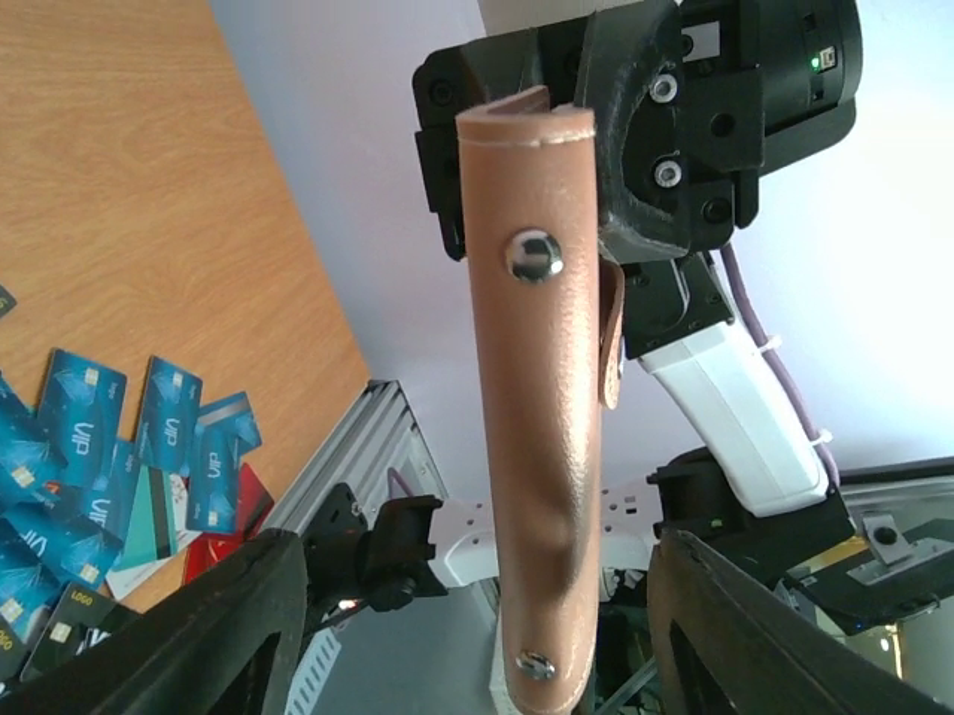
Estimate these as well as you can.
In the camera image, if the gripper moves a little to the right, is it moving toward or away from the blue card @ (173, 391)? Answer: Away from.
For a person standing where the camera is and facing the same way, which hand, right or left, is nearer to the blue card @ (173, 391)? Answer: Left.
Suppose a check flags an error unless the black card @ (84, 618) sits left of the gripper from the camera's view. Would the check pass? Answer: Yes.
